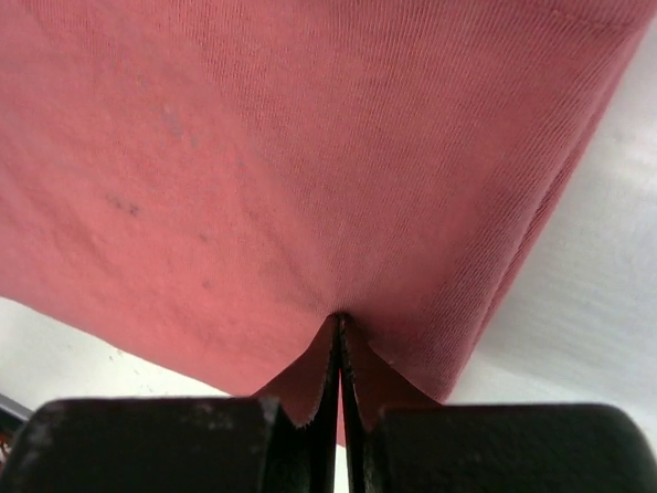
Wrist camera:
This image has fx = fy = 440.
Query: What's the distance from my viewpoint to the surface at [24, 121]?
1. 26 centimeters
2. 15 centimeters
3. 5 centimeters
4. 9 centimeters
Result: 2
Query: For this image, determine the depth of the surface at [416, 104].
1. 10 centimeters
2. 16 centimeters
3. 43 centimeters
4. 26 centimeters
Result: 1
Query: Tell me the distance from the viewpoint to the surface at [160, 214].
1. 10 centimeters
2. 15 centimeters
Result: 2
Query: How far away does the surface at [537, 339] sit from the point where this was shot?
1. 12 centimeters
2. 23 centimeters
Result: 1
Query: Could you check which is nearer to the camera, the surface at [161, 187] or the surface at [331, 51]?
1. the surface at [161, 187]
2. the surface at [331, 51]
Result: 2
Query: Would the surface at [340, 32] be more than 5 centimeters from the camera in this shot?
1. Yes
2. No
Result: 1
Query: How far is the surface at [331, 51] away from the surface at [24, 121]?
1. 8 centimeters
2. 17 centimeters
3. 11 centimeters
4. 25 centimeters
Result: 3
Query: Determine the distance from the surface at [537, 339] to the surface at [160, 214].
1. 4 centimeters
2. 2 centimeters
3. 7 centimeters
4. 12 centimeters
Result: 4
